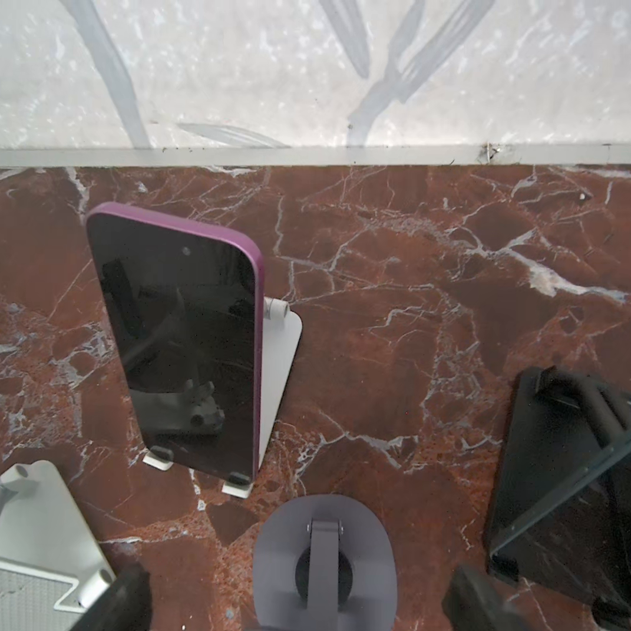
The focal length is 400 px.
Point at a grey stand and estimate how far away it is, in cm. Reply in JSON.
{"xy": [326, 610], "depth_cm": 19.6}
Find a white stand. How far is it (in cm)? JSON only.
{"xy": [279, 320], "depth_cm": 27.2}
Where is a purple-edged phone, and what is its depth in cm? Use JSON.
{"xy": [177, 268], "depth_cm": 14.9}
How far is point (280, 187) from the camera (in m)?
0.334
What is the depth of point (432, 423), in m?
0.257
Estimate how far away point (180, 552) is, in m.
0.241
